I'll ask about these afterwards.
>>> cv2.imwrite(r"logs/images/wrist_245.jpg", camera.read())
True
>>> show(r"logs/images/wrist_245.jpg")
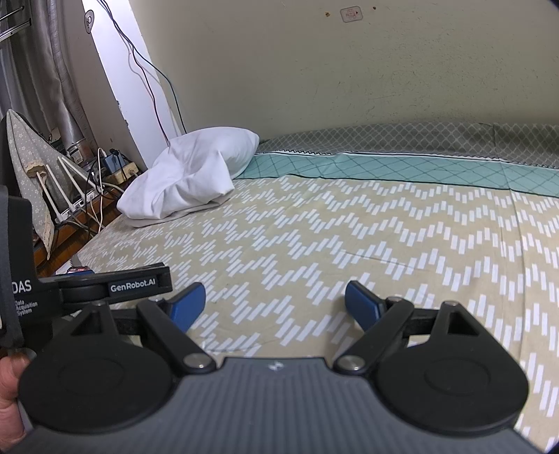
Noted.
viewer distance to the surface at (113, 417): 34 mm
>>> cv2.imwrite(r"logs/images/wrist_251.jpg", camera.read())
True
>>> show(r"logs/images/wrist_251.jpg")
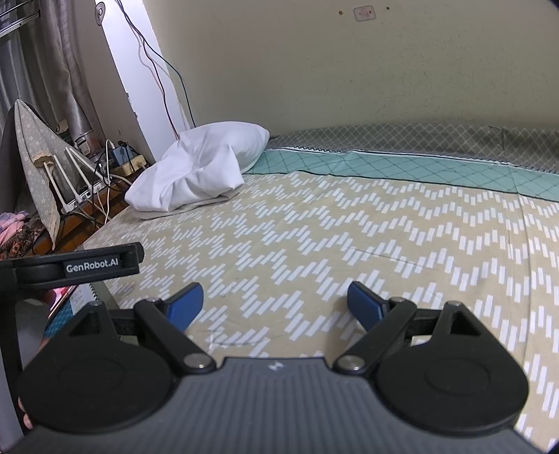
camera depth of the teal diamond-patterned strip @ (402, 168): 268 mm
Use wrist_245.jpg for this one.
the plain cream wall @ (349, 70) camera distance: 332 mm
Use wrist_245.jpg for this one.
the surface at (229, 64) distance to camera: 461 mm
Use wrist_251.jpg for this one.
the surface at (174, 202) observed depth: 349 mm
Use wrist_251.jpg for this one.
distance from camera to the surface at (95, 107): 726 mm
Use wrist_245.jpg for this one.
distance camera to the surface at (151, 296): 161 mm
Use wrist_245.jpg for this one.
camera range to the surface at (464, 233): 159 mm
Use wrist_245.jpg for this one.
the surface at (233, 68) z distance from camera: 460 mm
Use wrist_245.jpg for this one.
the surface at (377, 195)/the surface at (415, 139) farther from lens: the surface at (415, 139)
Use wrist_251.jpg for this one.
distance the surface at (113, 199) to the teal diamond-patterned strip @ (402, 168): 702 mm
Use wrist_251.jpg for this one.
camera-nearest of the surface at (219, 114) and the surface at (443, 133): the surface at (443, 133)
